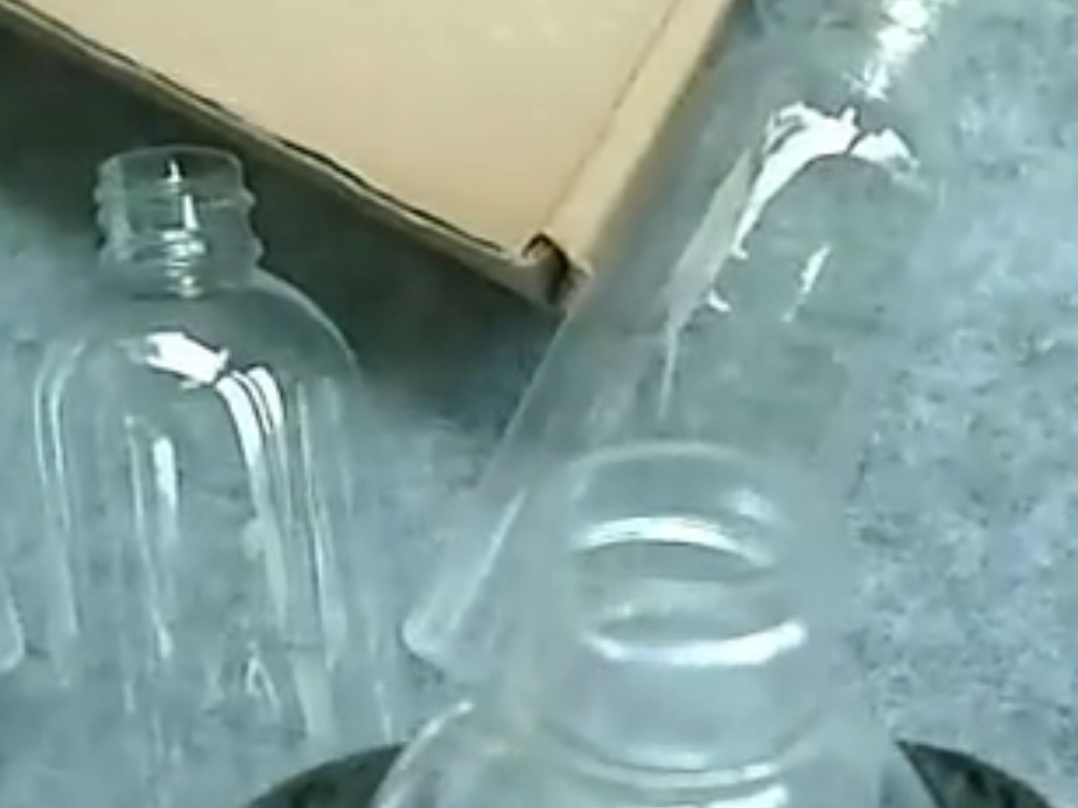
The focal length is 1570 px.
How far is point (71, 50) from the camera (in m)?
0.207
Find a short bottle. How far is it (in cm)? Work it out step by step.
Pixel: (222, 613)
Opposite edges: (49, 519), (365, 478)
Apparent size = √((365 − 49)² + (519 − 478)²) = 319 px
Physical size ≈ 4.3 cm
Depth = focal length × physical size / apparent size = 1570 × 4.3 / 319 = 21.2 cm
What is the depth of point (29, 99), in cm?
22.2
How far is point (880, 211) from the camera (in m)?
0.230
